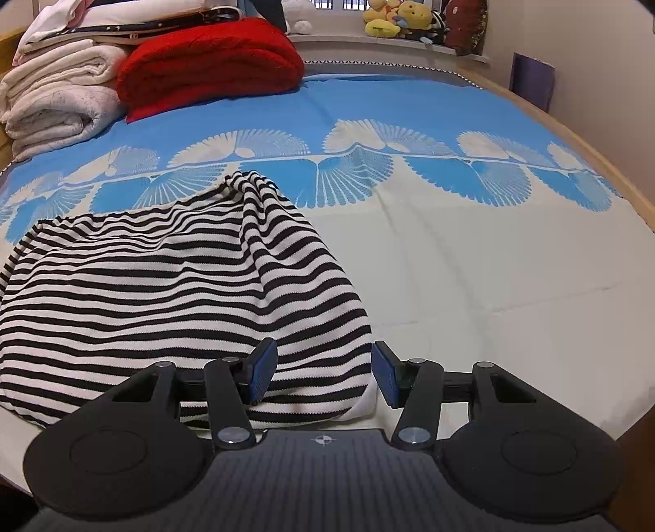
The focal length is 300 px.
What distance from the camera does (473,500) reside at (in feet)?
0.121

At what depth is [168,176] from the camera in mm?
480

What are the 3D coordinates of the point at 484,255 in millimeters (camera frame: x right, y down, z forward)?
(201, -24, 347)

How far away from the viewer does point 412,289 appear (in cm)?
31.1

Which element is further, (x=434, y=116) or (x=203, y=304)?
(x=434, y=116)

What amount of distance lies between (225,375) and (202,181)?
17.93 inches

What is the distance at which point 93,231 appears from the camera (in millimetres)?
318

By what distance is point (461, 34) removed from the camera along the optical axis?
3.353 feet

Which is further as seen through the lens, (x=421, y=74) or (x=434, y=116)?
(x=421, y=74)

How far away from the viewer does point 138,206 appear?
1.389 feet

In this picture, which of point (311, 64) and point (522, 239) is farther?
point (311, 64)

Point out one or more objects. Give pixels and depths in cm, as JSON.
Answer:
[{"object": "bedspread", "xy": [470, 266], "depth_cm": 33.4}, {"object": "red folded blanket", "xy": [213, 66], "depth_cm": 68.3}]

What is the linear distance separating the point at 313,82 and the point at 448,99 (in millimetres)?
447

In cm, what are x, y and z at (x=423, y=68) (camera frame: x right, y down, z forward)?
(46.8, -98.1, 115.8)

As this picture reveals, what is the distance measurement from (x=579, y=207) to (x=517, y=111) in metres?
0.591

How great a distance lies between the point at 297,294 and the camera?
247 millimetres

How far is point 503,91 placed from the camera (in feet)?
3.015

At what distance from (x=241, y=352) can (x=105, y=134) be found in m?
0.903
